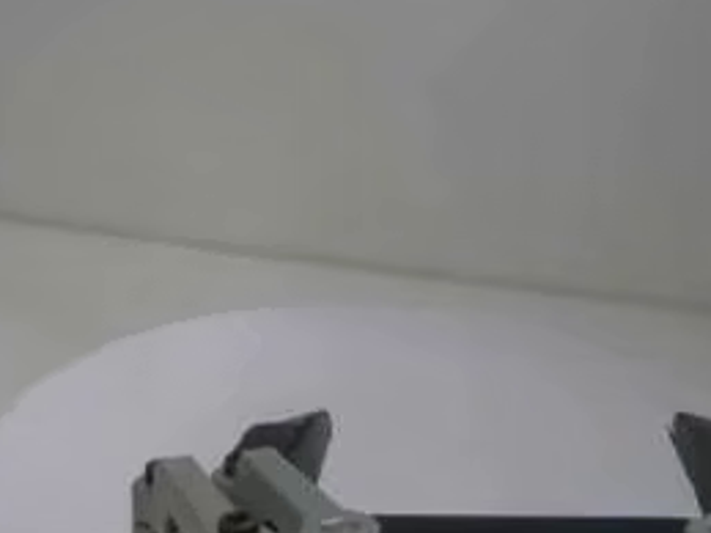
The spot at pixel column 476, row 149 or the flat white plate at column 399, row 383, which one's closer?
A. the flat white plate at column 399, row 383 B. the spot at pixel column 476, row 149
A.

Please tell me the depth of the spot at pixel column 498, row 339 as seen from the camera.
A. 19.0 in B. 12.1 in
A.

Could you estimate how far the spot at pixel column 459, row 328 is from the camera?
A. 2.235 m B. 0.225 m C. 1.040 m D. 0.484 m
D.

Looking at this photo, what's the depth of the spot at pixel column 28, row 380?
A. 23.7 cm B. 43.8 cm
B.

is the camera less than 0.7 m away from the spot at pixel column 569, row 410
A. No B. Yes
B.

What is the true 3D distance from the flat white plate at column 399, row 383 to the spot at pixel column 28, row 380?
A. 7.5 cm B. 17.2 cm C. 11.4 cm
B.

